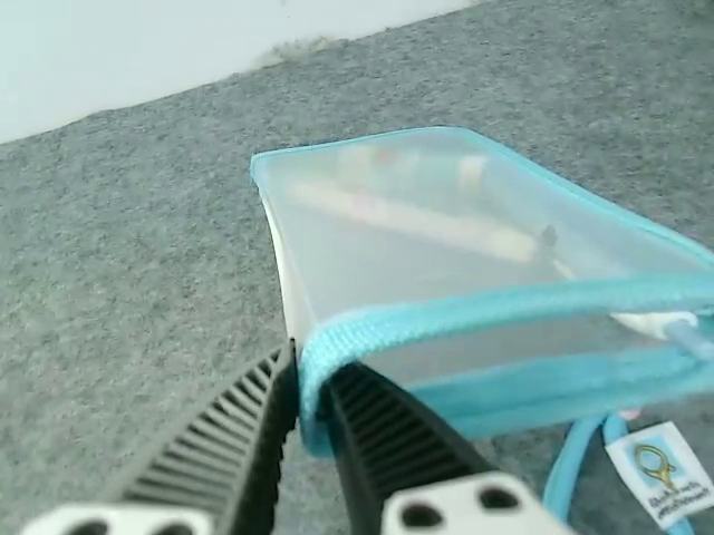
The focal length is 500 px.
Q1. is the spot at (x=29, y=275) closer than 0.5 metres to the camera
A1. Yes.

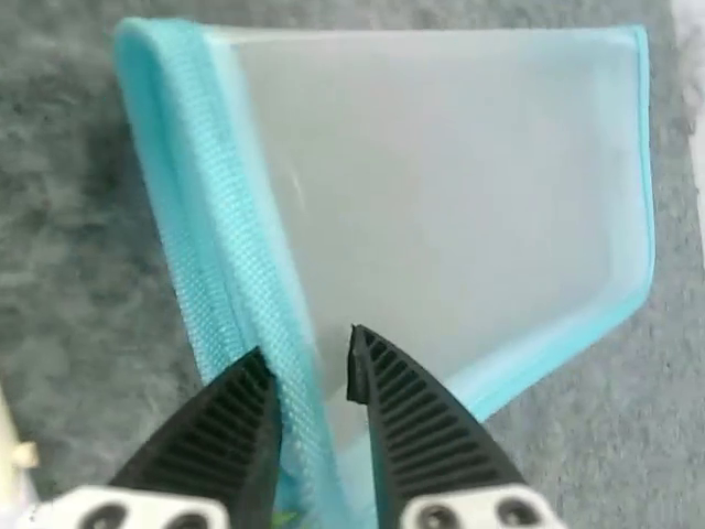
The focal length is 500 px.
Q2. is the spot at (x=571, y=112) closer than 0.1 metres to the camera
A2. No.

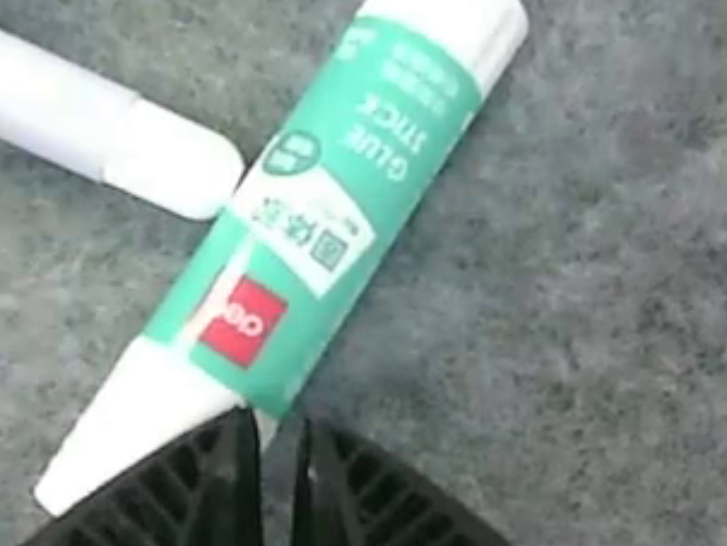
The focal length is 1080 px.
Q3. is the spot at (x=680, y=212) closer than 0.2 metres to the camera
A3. Yes.

